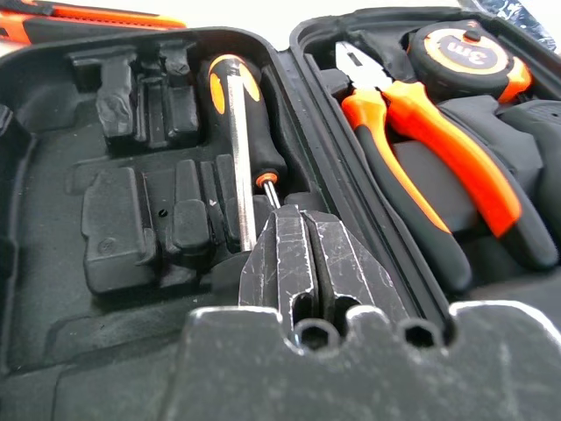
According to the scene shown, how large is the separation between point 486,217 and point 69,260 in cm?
16.0

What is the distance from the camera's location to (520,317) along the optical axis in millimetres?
47

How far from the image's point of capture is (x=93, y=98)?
7.07 inches

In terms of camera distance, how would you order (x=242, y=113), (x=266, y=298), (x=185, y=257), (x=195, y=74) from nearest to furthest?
(x=266, y=298), (x=185, y=257), (x=242, y=113), (x=195, y=74)

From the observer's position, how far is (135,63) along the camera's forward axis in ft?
0.582

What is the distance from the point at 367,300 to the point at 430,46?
181 millimetres

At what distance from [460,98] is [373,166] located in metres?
0.073

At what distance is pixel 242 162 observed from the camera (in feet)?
0.442

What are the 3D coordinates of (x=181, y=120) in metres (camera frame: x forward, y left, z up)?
(0.163, 0.045, 0.042)

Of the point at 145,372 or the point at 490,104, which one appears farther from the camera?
the point at 490,104

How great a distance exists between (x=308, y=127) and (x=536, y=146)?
10.0cm

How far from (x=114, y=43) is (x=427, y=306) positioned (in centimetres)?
18.5

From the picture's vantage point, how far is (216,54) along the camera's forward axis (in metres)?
0.190

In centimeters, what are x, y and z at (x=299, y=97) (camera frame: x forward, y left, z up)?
(16.2, -1.1, 5.2)

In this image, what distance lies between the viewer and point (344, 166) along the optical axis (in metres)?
0.138

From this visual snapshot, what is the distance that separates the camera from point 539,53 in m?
0.186

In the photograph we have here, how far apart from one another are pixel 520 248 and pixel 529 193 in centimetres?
2.9

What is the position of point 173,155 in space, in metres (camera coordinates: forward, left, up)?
(0.162, 0.048, 0.025)

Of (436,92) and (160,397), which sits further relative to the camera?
(436,92)

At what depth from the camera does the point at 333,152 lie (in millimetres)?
140

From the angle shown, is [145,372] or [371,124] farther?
[371,124]

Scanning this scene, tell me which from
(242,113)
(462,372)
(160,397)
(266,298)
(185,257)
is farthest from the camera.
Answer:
(242,113)

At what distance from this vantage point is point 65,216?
5.54 inches
